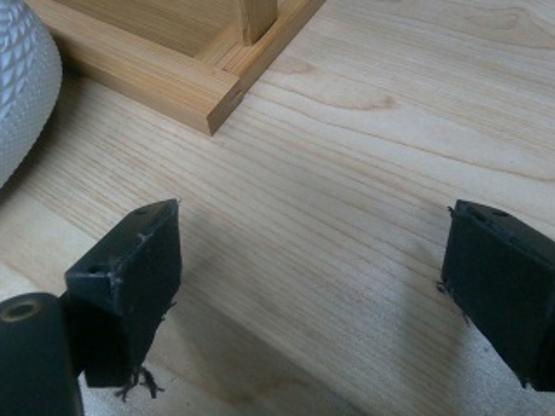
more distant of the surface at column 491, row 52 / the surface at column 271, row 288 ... the surface at column 491, row 52
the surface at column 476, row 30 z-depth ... 15 cm
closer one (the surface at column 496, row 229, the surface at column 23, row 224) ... the surface at column 496, row 229
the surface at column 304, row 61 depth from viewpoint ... 14 cm
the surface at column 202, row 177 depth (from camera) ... 12 cm
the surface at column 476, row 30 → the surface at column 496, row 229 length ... 12 cm
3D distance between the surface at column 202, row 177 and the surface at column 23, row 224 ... 6 cm
